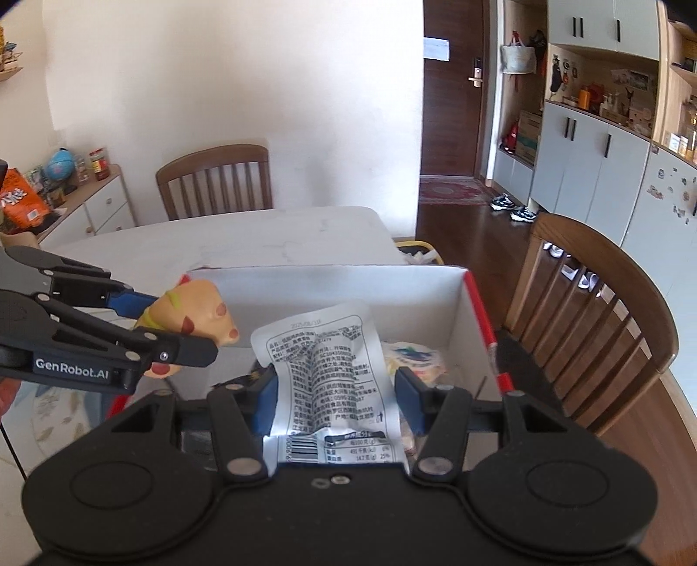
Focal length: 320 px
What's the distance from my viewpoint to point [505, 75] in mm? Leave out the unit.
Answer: 2050
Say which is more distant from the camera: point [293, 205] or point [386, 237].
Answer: point [293, 205]
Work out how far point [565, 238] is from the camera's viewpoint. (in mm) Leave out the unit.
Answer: 568
